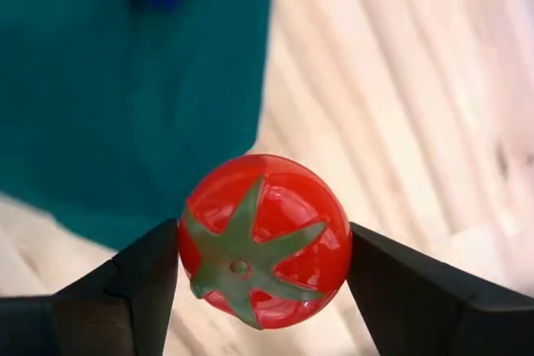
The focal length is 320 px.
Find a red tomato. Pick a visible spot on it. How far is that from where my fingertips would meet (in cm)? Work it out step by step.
Where the fingertips would meet: pixel (257, 236), depth ≈ 10.9 cm
Red tomato: pixel (265, 238), depth ≈ 8.3 cm
Forward = object depth − fingertip depth = 8.3 − 10.9 = -2.6 cm
Right of the fingertips ≈ -0.1 cm
Down from the fingertips ≈ -0.4 cm
Straight-line distance = √(forward² + right² + down²) = √((-2.6)² + (-0.1)² + (-0.4)²) = 2.6 cm
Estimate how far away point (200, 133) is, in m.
0.25
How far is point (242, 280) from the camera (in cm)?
8.8
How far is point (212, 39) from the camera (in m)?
0.23
